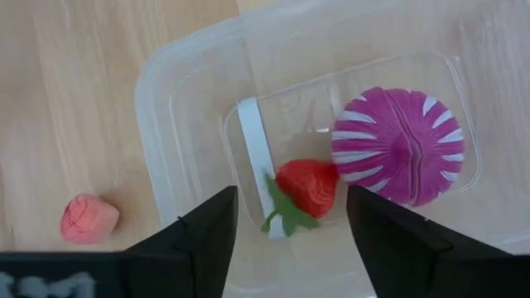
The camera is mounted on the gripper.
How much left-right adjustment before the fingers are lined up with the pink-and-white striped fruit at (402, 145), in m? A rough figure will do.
right by 0.04

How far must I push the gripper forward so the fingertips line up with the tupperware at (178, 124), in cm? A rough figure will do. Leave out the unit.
7

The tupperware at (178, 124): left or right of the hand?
left

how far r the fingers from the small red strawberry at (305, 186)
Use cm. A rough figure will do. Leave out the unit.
2

